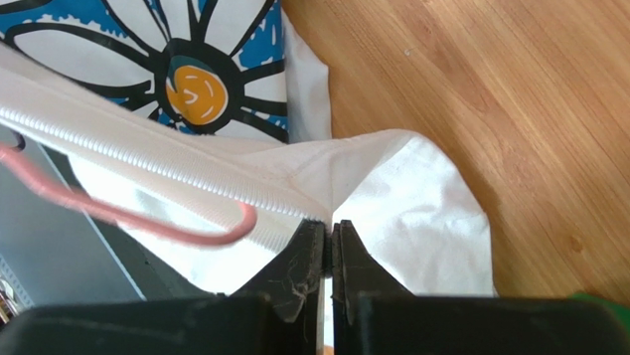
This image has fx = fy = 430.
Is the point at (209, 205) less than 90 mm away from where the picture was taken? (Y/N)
N.
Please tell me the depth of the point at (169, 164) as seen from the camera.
Around 172 mm.
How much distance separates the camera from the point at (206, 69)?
Around 249 mm.
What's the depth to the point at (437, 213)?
Around 235 mm.
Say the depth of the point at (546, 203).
Around 214 mm.
